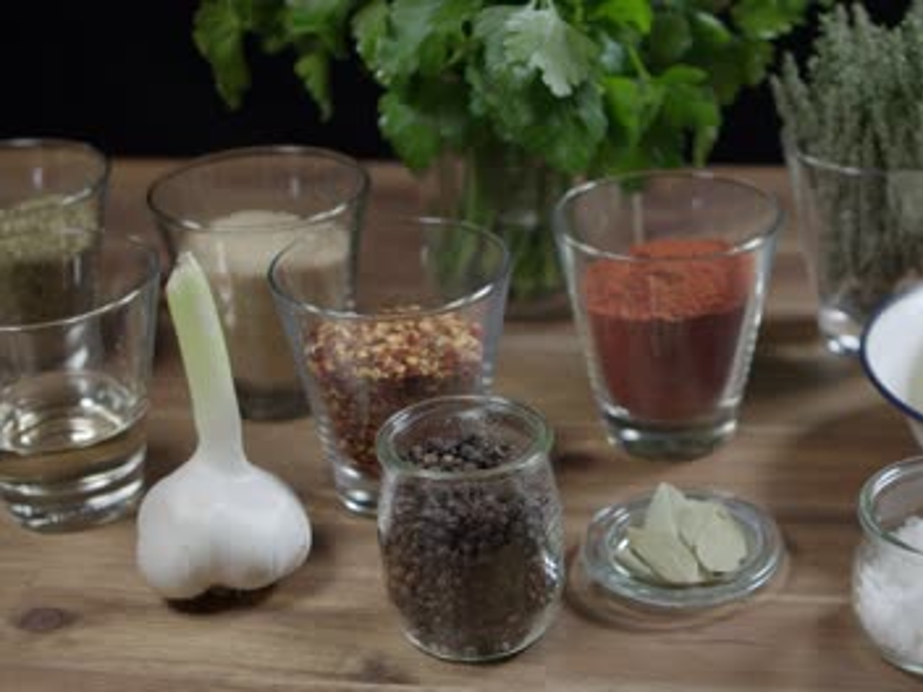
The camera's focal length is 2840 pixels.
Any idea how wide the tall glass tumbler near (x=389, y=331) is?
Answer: 0.087 meters
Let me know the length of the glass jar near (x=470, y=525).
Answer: 0.085 meters
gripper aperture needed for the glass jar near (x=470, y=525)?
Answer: 0.058 meters
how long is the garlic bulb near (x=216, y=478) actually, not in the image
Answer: 0.112 meters
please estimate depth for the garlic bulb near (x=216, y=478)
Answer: 0.961 meters
